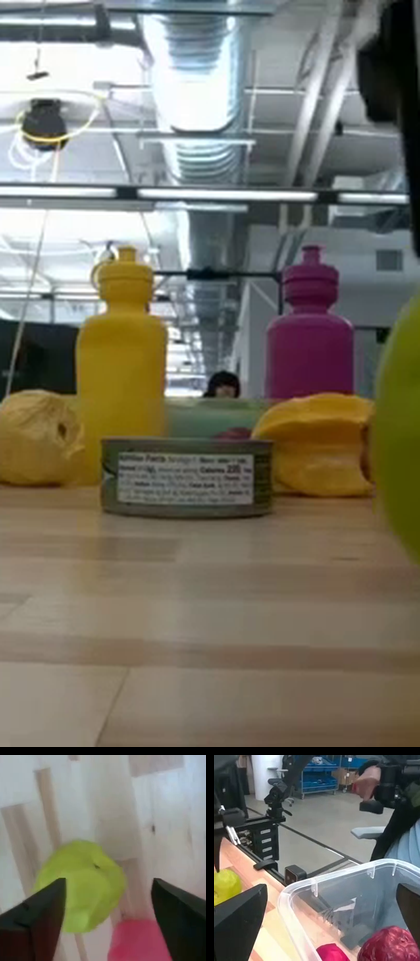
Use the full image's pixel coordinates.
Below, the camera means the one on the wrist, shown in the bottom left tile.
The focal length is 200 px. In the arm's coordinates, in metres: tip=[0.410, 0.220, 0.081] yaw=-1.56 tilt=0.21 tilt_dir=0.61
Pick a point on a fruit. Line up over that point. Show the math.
Fruit: pixel (78, 885)
Going straight down, the gripper lands at: (111, 864)
Offset right in the image ~ -0.022 m
Offset up in the image ~ -0.011 m
Image right, in the arm's axes = (cos(yaw), sin(yaw)) = (cos(-1.56), sin(-1.56)) = (0.011, -1.000)
Image up, in the arm's axes = (-sin(yaw), cos(yaw)) = (1.000, 0.011)
Move = offset right * image right + offset up * image up = -0.022 * (0.011, -1.000) + (-0.011) * (1.000, 0.011) = (-0.011, 0.022) m
Target = tip + move = (0.410, 0.220) + (-0.011, 0.022) = (0.399, 0.242) m
Distance to move = sqrt((-0.011)**2 + 0.022**2) = 0.025 m
Lined up before the move (within 0.02 m)? 0.025 >= 0.02, so no
